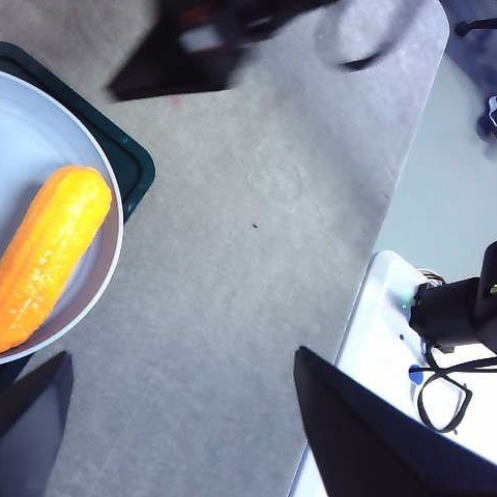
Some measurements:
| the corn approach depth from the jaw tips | 16.6 cm |
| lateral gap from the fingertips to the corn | 8.8 cm left |
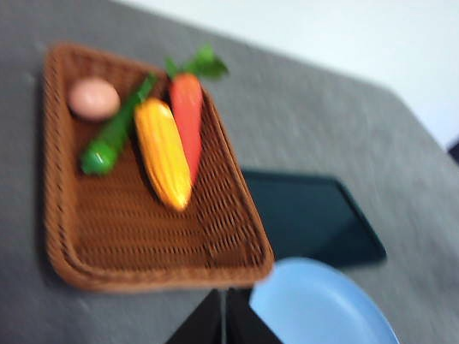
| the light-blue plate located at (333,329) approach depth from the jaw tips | 25.3 cm |
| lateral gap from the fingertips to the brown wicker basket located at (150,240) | 7.3 cm left |
